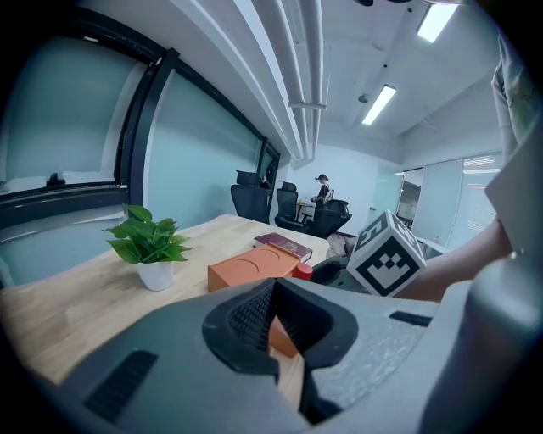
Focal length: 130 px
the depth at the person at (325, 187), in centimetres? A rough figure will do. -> approximately 278 centimetres
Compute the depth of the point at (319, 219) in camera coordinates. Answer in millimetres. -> approximately 1162 millimetres
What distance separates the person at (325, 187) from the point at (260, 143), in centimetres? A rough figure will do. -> approximately 174 centimetres
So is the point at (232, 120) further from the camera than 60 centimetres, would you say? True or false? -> true
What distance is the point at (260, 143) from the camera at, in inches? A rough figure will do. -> approximately 74 inches
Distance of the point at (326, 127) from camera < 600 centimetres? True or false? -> true
